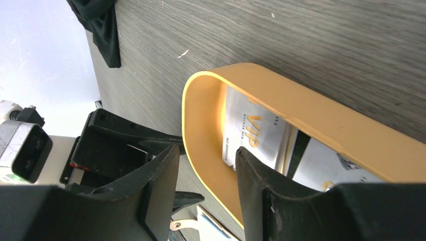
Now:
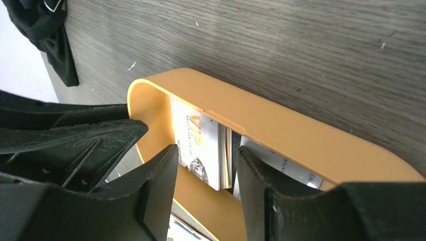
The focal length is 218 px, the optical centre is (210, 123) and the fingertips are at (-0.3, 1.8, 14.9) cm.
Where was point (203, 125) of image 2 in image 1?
[264, 127]
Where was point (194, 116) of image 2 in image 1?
[253, 116]
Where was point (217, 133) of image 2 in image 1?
[281, 138]
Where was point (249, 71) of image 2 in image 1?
[331, 75]
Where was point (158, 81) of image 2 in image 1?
[224, 75]
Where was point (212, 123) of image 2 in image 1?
[276, 127]
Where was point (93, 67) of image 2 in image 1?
[139, 50]
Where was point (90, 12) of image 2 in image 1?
out of view
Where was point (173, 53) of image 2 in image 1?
[235, 45]
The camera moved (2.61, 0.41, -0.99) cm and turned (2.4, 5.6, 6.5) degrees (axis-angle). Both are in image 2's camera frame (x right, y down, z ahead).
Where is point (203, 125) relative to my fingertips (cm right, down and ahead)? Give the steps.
Match in image 1: (264, 127)
Lens distortion: small
Without the rotation = (264, 127) rotated by (-2.4, -5.6, -6.5) degrees = (243, 131)
Shift in x = 243 - 203 = 40 px
Pixels from centre = 243 - 210 = 33 px
Depth = (focal length * move right - pixels from centre * move ahead) / shift = (218 * 2.61 - 33 * (-0.99)) / 40 = (568.98 - (-32.67)) / 40 = 601.65 / 40 = 15.0 cm
Right of the camera = (x - centre x) * depth / focal length = (203 - 210) * 15.0 / 218 = -0.5 cm
Down from the camera = (y - centre y) * depth / focal length = (125 - 123) * 15.0 / 218 = 0.1 cm
From the fingertips = (right, down, depth) - fingertips = (-0.5, 0.1, 15.0) - (-0.3, 1.8, 14.9) = (-0.2, -1.7, 0.1) cm
Would closing now pinch that exact spot? maybe
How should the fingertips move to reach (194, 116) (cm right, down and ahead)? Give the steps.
Match in image 1: (253, 116)
Lens distortion: small
Without the rotation = (253, 116) rotated by (-2.4, -5.6, -6.5) degrees = (231, 122)
Shift in x = 231 - 194 = 37 px
Pixels from centre = 231 - 210 = 21 px
Depth = (focal length * move right - pixels from centre * move ahead) / shift = (218 * 2.61 - 21 * (-0.99)) / 37 = (568.98 - (-20.79)) / 37 = 589.77 / 37 = 15.9 cm
Right of the camera = (x - centre x) * depth / focal length = (194 - 210) * 15.9 / 218 = -1.2 cm
Down from the camera = (y - centre y) * depth / focal length = (116 - 123) * 15.9 / 218 = -0.5 cm
From the fingertips = (right, down, depth) - fingertips = (-1.2, -0.5, 15.9) - (-0.3, 1.8, 14.9) = (-0.9, -2.3, 1.0) cm
Would closing now pinch that exact spot? no
